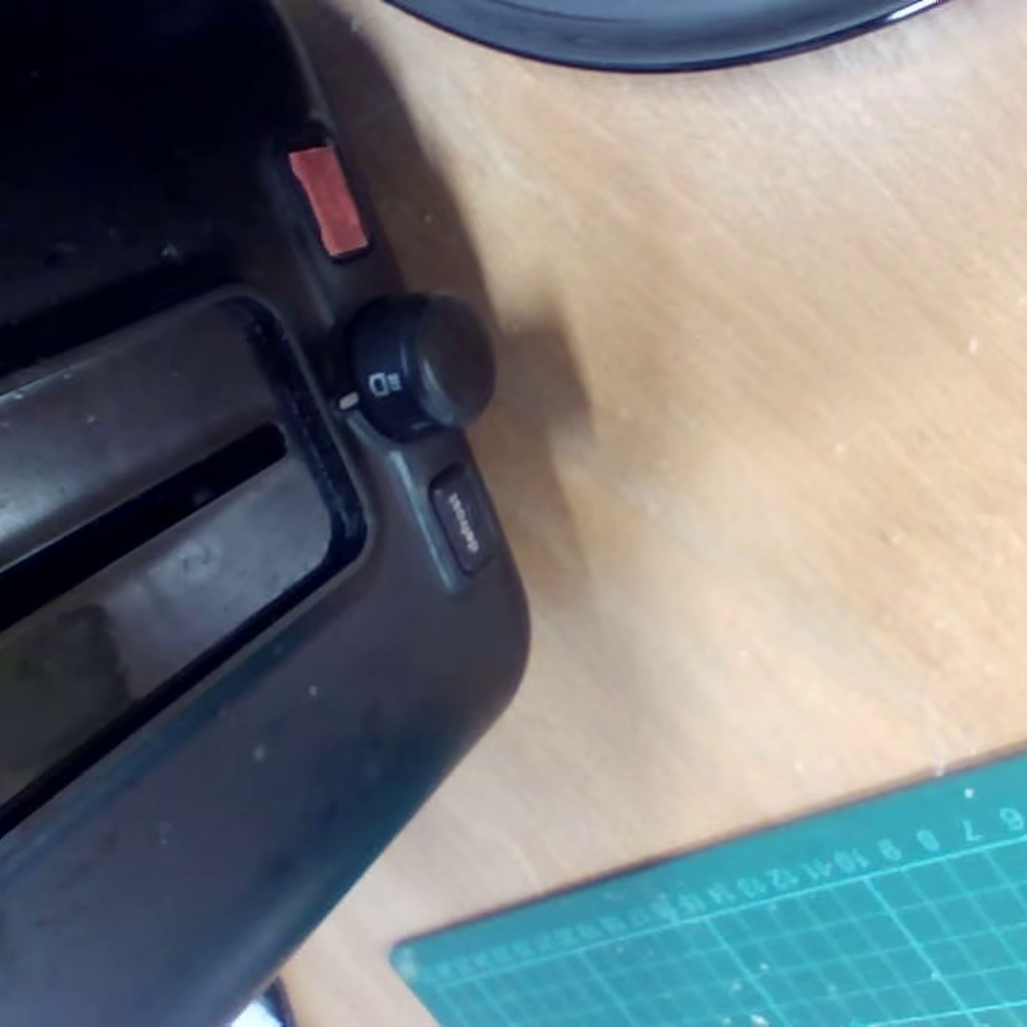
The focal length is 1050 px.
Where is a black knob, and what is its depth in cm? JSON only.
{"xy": [424, 365], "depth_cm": 26.1}
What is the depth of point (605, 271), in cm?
30.0
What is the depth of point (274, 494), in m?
0.245
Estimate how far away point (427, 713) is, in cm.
28.1
